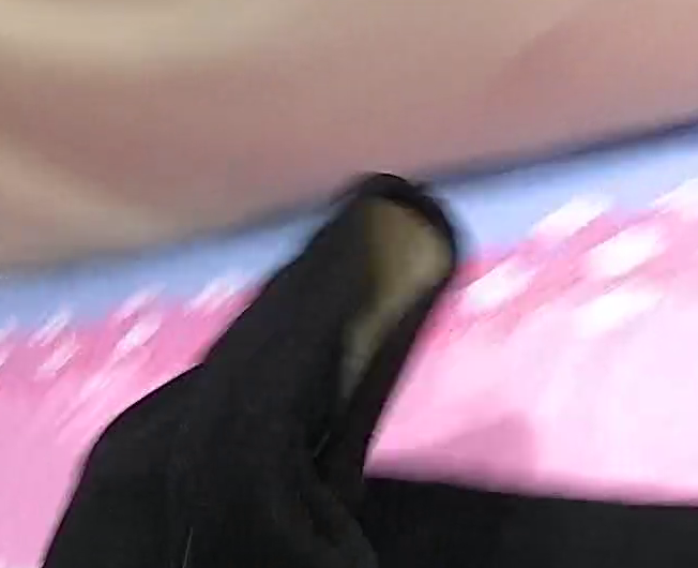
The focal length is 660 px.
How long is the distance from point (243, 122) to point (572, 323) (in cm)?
28.6

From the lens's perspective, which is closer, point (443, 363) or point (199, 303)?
point (443, 363)

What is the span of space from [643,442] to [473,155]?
0.303m

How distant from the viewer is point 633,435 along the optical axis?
0.959ft

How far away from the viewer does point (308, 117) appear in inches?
19.40

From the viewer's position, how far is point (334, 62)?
0.449m

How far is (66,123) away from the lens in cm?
52.4

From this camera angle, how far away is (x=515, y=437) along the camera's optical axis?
31.2 centimetres

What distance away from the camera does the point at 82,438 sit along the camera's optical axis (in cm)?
42.6

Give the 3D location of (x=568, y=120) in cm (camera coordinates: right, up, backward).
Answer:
(17.2, 13.0, -48.8)

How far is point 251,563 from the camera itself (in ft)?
0.289

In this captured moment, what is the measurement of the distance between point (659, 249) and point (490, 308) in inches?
4.83

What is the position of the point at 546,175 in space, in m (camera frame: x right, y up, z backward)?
(0.162, 0.091, -0.524)

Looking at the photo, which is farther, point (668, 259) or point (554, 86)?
point (554, 86)

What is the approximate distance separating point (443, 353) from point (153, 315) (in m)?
0.282

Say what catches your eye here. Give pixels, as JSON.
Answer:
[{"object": "pants", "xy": [272, 474]}]

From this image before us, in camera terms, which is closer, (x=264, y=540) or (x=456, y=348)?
(x=264, y=540)

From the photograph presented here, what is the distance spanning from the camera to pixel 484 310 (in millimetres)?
412
